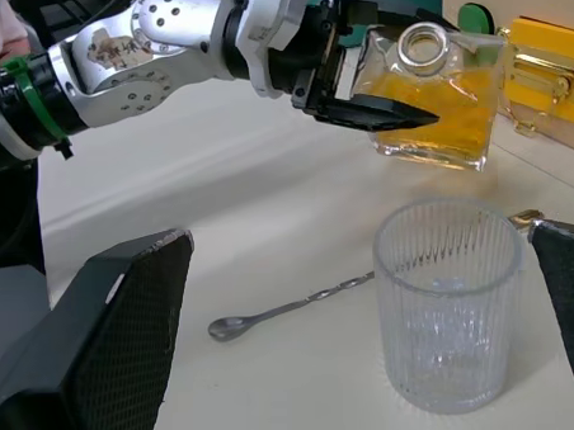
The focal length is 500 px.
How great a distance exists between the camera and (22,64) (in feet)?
1.097

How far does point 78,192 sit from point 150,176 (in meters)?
0.070

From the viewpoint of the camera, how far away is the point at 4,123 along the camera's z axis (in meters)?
0.333

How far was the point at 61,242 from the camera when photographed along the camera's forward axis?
426mm

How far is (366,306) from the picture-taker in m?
0.323

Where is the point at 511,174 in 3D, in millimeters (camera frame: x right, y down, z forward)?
(186, -34, 401)

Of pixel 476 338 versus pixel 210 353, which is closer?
pixel 476 338

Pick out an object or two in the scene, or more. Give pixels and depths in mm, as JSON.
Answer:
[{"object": "square bottle", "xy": [434, 95], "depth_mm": 306}]

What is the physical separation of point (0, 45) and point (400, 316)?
1105 mm

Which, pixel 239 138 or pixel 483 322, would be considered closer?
pixel 483 322

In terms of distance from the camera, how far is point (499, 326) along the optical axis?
0.221 meters

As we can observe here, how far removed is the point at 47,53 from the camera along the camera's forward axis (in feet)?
1.099

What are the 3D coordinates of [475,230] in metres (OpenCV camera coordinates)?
(0.096, 0.008, 0.248)

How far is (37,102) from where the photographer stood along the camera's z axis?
1.091 feet

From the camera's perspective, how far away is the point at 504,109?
1.496 ft

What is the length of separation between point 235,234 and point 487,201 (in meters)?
0.201

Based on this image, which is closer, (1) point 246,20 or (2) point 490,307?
(2) point 490,307

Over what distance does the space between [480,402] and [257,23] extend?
0.783ft
